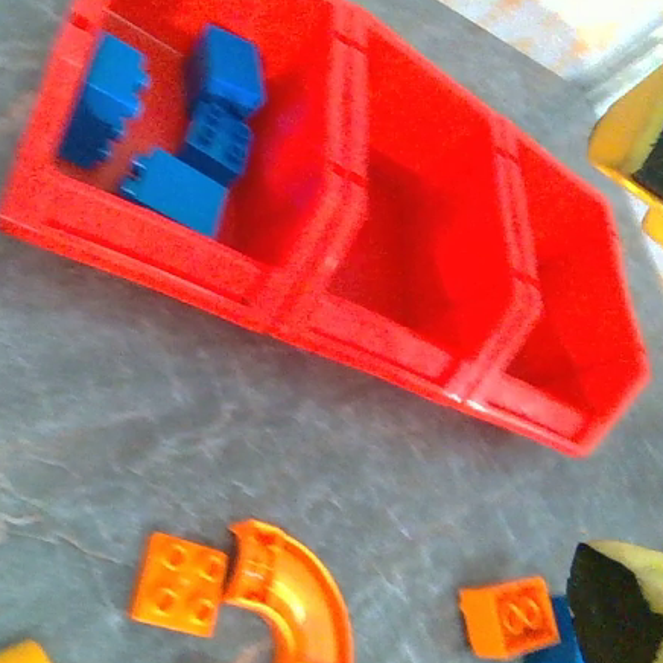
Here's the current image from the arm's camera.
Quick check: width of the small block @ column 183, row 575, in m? 0.032 meters
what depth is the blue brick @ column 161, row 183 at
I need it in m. 0.256 meters
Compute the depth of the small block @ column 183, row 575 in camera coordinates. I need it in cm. 22.7 centimeters
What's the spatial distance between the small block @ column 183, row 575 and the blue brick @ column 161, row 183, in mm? 160 millimeters
